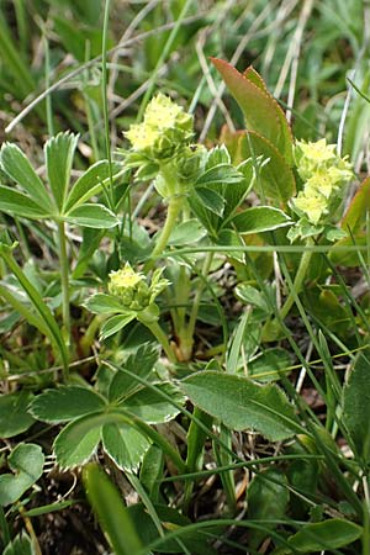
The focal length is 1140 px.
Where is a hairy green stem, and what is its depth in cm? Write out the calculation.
Position in the image: (64, 283)
Endpoints: (61, 222), (68, 350)
Apparent size = √((68 − 61)² + (350 − 222)²) = 128 px
Actual size ≈ 2.2 cm
Distance = focal length × actual size ÷ apparent size = 1140 × 2.2 ÷ 128 = 19.6 cm
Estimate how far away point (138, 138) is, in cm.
17.9
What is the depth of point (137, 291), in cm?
18.1
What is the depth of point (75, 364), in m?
0.200
